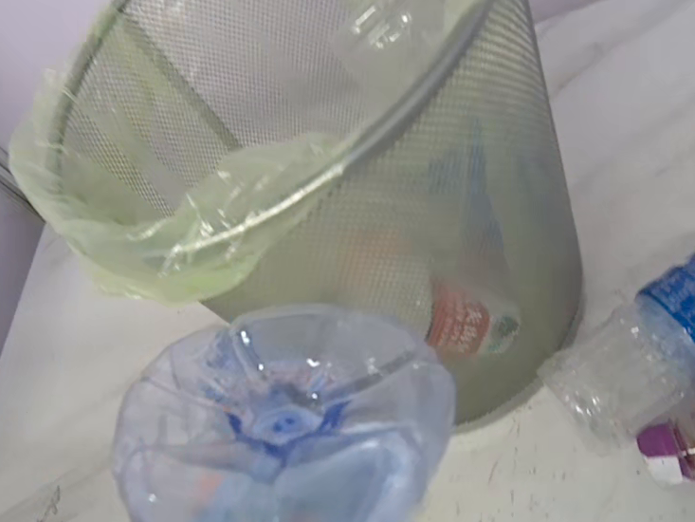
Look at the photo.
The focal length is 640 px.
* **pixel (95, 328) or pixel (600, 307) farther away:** pixel (95, 328)
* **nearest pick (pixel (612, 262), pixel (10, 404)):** pixel (612, 262)
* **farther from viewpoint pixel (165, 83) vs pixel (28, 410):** pixel (28, 410)
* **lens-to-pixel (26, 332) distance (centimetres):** 76
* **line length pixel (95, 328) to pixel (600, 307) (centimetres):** 52
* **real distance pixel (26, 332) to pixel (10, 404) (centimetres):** 9
